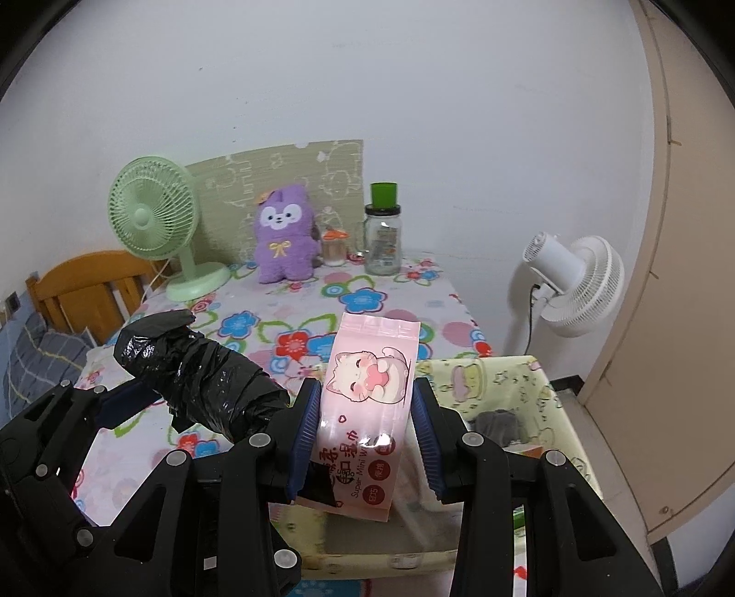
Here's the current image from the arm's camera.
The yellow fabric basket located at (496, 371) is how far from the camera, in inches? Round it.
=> 9
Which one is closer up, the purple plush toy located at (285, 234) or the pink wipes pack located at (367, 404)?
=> pink wipes pack
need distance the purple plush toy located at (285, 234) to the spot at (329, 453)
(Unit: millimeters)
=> 514
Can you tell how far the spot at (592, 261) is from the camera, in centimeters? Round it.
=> 52
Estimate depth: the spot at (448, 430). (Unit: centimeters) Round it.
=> 8
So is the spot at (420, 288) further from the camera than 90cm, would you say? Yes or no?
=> no
